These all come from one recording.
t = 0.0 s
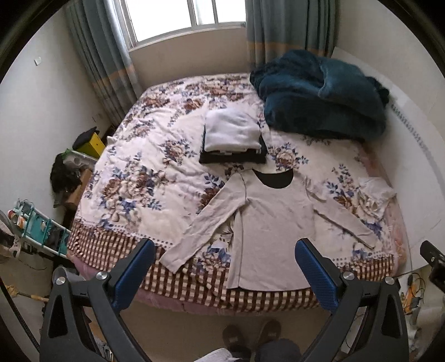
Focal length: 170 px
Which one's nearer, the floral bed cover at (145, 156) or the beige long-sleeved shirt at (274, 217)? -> The beige long-sleeved shirt.
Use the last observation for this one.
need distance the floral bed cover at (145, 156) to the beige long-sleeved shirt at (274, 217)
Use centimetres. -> About 72.8cm.
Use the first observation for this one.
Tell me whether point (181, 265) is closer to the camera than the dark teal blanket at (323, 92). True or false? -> True.
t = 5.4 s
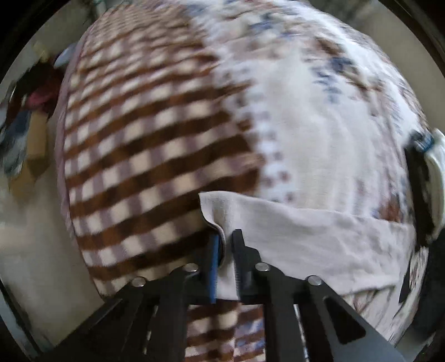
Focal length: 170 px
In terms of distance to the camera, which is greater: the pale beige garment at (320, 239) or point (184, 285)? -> The pale beige garment at (320, 239).
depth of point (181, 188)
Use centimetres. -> About 12.3cm.
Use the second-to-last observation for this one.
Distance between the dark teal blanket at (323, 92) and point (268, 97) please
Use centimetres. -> About 30.2cm.
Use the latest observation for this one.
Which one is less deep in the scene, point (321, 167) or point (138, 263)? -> Point (138, 263).
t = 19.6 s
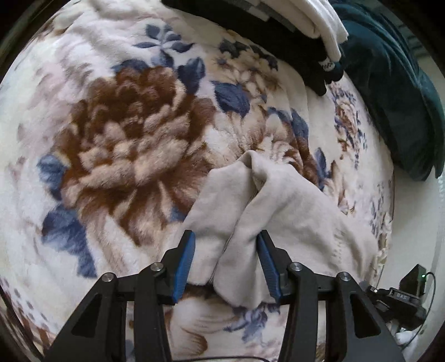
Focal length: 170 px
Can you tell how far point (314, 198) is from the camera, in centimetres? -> About 13.1cm.
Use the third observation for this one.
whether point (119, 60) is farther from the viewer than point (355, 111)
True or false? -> False.
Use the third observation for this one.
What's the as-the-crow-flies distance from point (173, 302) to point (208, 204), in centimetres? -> About 7.5cm.
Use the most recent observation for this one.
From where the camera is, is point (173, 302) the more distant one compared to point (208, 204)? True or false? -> False.
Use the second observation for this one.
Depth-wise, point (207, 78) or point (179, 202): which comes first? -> Point (179, 202).
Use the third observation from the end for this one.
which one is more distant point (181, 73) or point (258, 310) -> Point (181, 73).
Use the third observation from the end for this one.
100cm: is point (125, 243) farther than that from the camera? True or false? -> False.
